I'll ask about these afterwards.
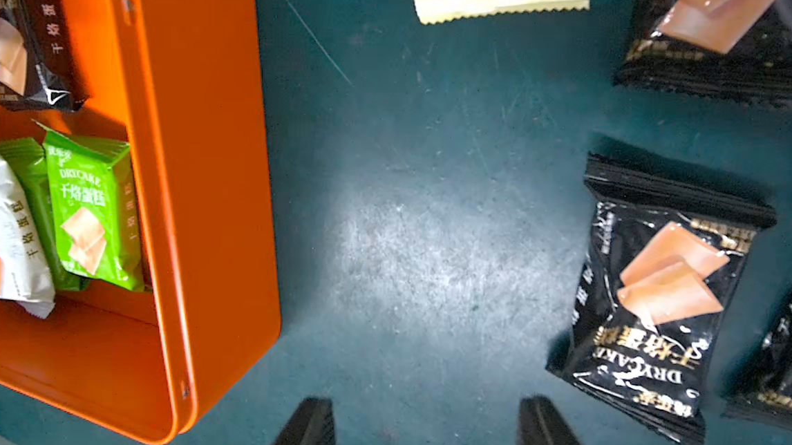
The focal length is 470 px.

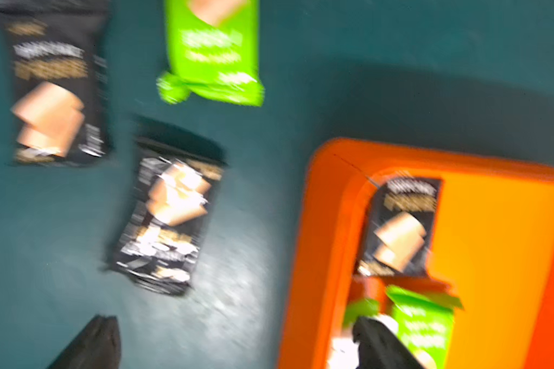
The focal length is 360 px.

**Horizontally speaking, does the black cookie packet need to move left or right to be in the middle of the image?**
Right.

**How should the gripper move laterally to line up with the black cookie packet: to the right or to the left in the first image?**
Right.

